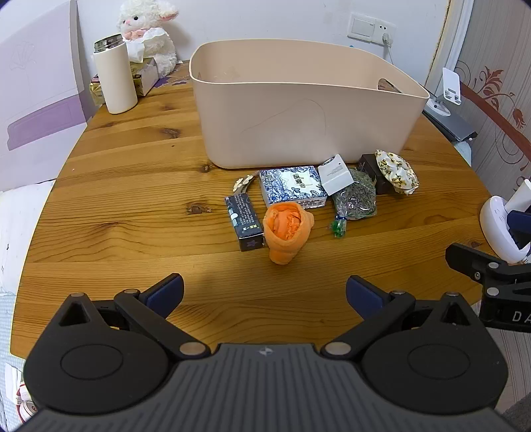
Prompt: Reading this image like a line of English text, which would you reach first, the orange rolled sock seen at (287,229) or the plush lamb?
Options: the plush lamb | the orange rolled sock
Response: the plush lamb

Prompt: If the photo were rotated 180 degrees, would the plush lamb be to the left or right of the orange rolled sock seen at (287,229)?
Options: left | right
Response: right

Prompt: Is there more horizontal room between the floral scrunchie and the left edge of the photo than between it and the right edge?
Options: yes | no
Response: yes

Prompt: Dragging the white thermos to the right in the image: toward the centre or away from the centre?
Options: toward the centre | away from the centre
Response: toward the centre

